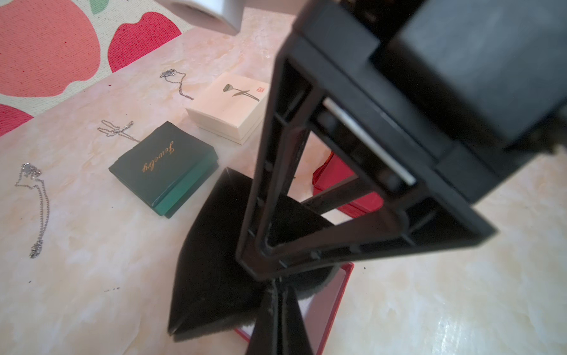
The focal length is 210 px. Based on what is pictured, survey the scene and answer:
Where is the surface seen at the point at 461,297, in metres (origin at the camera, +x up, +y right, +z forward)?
(-0.092, 0.146, 0.180)

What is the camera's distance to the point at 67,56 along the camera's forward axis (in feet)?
1.240

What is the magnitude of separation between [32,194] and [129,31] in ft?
1.158

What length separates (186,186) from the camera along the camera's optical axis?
230mm

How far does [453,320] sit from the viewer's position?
0.566 ft

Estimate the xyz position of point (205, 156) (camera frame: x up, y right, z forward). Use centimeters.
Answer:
(2.2, -8.7, 23.5)

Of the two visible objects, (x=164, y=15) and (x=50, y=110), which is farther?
(x=164, y=15)

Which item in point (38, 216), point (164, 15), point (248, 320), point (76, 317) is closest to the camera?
point (248, 320)

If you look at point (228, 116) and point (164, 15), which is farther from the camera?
point (164, 15)

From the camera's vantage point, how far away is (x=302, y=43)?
0.048 metres

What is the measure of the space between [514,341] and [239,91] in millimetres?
345

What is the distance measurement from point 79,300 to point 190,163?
0.499ft

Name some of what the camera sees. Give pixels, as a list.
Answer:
- open red jewelry box (338, 300)
- black foam insert (215, 251)

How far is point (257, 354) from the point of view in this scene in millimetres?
61

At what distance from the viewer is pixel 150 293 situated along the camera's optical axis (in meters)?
0.195

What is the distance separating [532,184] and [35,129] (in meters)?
0.673

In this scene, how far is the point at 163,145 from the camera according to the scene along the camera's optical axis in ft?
0.802

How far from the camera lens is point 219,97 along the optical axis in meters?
0.288
